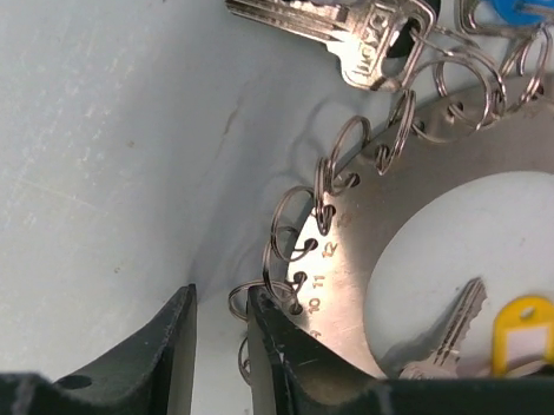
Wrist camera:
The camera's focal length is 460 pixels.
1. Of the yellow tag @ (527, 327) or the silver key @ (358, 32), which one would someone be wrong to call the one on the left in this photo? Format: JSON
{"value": "the yellow tag"}
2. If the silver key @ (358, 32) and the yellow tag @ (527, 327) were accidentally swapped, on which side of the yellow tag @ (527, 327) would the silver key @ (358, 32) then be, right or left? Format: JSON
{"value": "right"}
